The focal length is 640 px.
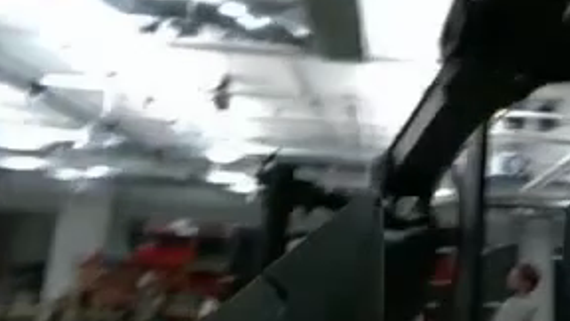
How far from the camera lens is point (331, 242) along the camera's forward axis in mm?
87

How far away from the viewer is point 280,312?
70 millimetres

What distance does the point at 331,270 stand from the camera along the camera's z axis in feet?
0.259

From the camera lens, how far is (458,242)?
3.340 ft

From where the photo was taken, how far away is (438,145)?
51.0 cm

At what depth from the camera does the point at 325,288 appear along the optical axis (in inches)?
2.92

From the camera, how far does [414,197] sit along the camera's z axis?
58.2 centimetres

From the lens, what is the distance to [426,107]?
0.488 meters
